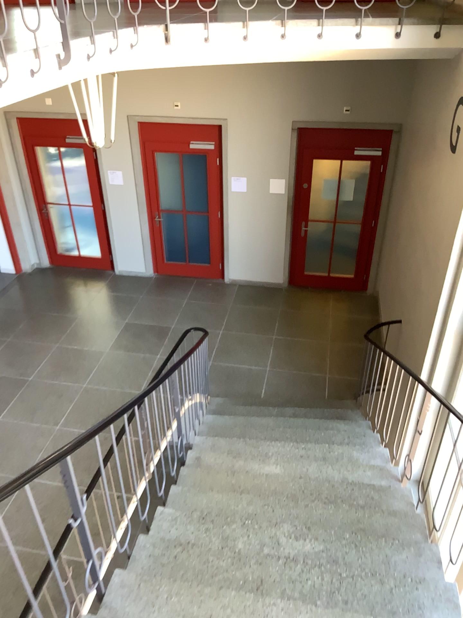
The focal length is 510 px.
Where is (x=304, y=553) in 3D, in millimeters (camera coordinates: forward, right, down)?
(2730, 389, 1328)

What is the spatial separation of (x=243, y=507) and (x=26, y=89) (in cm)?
268

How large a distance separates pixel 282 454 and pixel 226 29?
3.27 metres

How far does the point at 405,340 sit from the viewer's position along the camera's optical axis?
15.9 ft

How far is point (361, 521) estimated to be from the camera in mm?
3098

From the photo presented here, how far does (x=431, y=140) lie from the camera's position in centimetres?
466

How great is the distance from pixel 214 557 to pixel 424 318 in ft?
8.77

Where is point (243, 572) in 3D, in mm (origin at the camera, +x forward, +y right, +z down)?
(2514, 64, 1317)

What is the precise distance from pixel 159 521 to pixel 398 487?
1683mm

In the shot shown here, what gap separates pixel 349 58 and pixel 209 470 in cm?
331

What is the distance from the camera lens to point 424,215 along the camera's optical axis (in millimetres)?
4719

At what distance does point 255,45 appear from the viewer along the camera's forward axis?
3.88 metres

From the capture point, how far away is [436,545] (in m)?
2.86

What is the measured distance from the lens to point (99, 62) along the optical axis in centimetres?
323

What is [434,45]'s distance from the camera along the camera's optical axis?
12.8ft

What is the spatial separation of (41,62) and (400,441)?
3.54 m

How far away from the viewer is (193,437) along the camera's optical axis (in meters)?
4.22

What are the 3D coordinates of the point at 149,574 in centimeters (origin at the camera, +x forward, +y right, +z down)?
(246, -39, 130)
